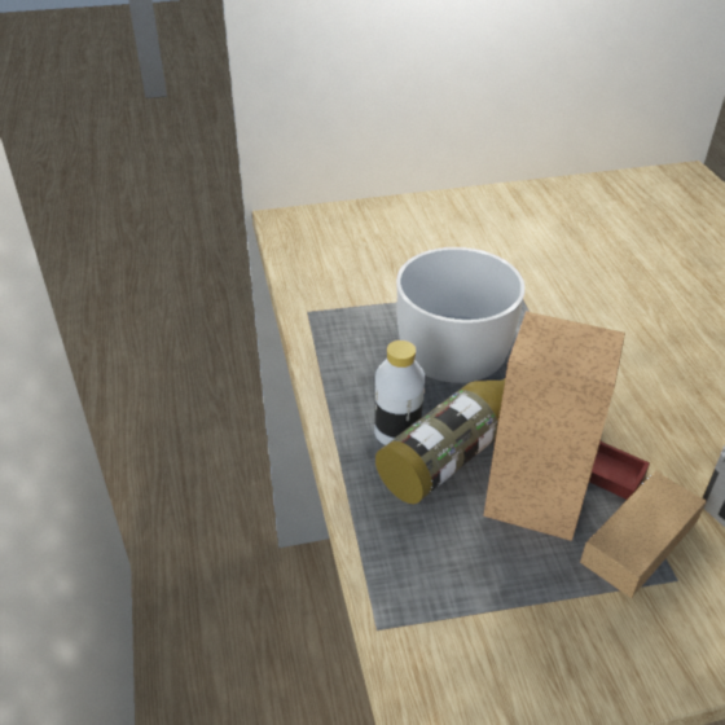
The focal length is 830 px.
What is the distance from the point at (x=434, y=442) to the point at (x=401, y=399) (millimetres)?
63

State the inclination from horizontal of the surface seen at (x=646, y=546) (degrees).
0

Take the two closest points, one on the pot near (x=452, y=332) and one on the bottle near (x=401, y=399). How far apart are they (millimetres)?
65

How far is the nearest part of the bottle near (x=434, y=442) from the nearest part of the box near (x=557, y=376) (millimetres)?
15

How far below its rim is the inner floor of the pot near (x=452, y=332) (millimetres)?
100

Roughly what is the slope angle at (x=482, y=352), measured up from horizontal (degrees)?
85

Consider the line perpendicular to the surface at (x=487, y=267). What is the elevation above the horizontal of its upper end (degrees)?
1

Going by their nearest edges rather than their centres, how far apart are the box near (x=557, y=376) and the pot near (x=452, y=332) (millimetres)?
128

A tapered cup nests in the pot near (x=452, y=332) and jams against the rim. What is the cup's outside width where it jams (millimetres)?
147

